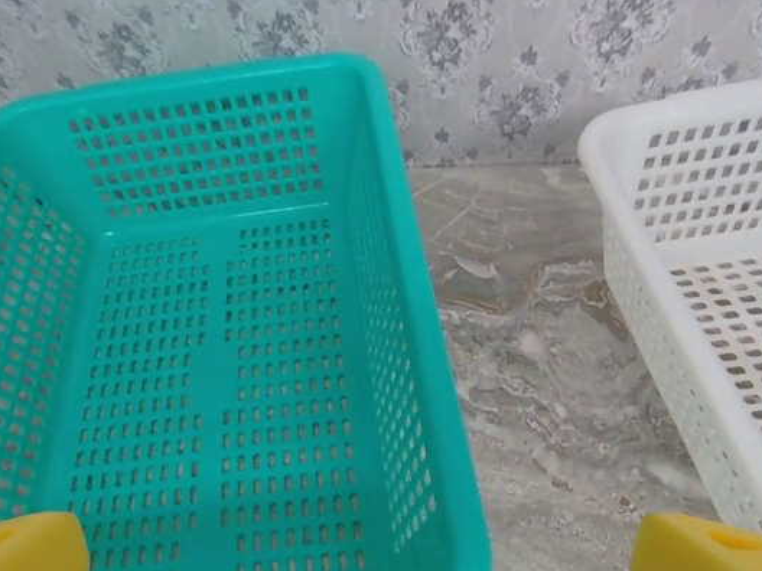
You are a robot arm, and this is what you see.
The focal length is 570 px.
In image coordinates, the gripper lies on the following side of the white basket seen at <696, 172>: left.
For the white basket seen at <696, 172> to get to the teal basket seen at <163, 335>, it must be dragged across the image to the left.
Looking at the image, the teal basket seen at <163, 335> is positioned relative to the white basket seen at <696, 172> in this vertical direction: down.
